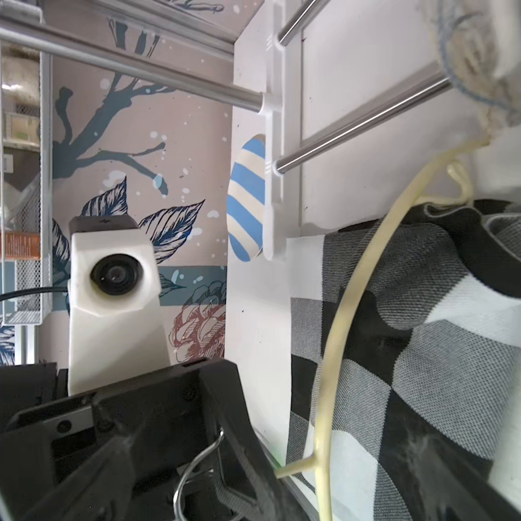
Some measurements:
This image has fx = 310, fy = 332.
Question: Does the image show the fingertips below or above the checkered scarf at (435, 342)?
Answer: below

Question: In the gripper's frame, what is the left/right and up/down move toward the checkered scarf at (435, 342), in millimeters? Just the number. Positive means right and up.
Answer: 121, -60

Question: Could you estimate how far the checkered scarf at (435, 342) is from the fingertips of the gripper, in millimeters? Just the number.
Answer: 188

